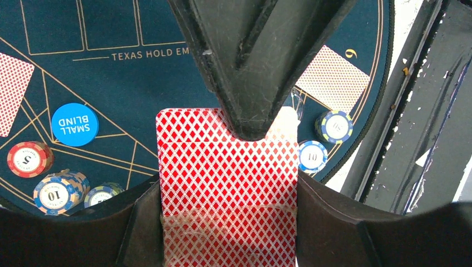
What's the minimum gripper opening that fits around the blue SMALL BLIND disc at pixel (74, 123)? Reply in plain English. The breadth of the blue SMALL BLIND disc at pixel (74, 123) is about 5.2cm.
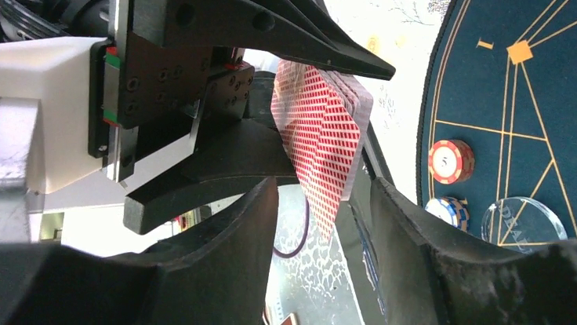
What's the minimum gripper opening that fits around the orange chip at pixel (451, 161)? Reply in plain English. The breadth of the orange chip at pixel (451, 161) is about 4.1cm.
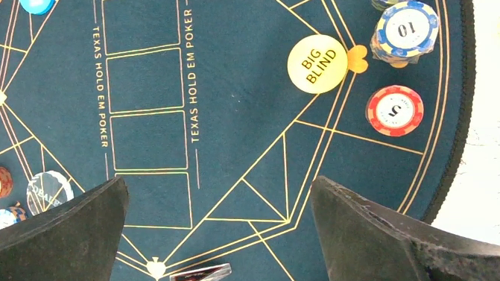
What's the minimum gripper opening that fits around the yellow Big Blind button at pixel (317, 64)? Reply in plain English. The breadth of the yellow Big Blind button at pixel (317, 64) is about 5.0cm.
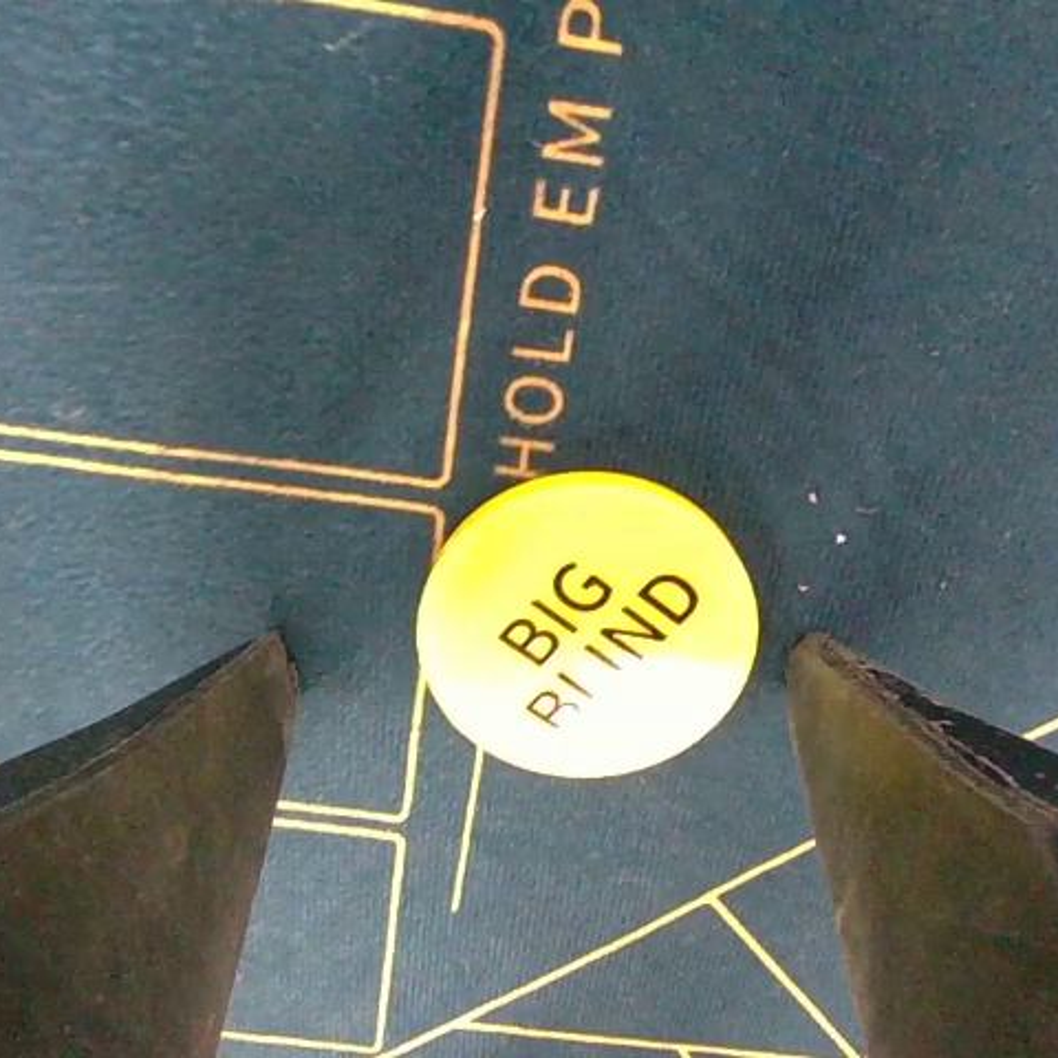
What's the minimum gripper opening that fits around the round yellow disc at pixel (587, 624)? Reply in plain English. The breadth of the round yellow disc at pixel (587, 624) is about 5.0cm.
